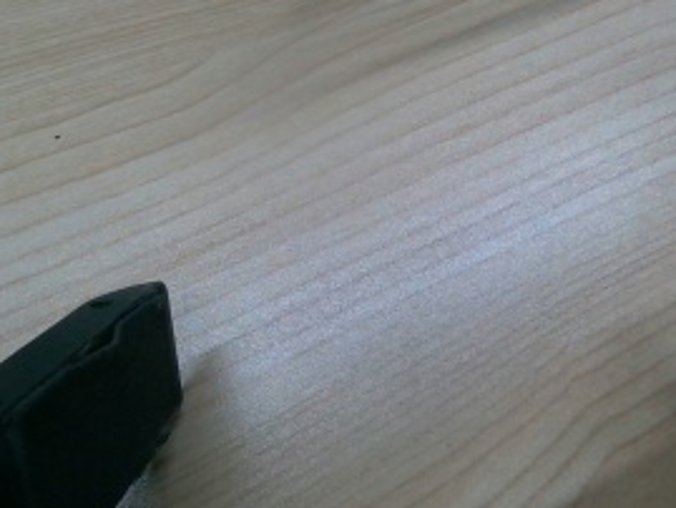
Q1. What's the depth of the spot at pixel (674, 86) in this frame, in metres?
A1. 0.124 m.

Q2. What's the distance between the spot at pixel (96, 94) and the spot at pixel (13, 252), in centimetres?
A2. 4.3 cm.

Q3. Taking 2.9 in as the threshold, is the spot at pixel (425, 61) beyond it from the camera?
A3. Yes.

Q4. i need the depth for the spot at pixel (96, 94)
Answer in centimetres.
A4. 13.6 cm.

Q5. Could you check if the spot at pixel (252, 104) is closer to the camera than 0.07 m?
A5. No.

